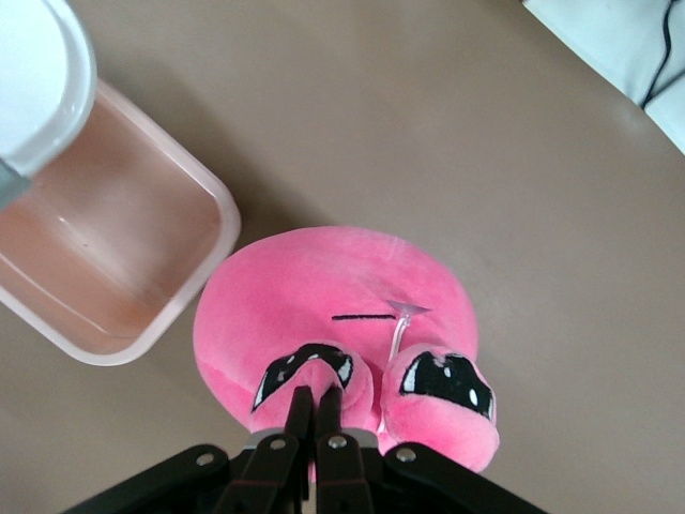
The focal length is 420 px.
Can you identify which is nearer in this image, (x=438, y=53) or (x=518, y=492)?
(x=438, y=53)

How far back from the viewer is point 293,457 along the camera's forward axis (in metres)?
0.11

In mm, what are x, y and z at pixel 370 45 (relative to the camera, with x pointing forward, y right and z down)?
(531, 33, -275)

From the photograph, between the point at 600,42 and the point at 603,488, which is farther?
the point at 603,488

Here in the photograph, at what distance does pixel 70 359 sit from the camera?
0.56 m

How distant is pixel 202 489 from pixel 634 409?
25.99 inches

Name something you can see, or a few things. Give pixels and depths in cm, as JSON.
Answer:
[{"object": "tub", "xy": [108, 257], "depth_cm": 54.5}, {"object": "toy", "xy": [321, 301], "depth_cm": 21.1}]

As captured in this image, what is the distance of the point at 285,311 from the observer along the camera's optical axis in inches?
8.40

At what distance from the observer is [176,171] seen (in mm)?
535

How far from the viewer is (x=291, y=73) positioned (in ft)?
1.75

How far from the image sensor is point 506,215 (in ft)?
1.80

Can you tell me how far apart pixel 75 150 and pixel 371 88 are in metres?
0.39

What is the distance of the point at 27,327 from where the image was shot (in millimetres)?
561

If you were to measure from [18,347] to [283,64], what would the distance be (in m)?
0.53

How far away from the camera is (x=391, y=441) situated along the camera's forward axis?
0.16 m

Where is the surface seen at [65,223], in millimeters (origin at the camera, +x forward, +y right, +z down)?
(542, -369, -47)

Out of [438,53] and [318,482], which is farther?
[438,53]

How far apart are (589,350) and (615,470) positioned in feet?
0.59
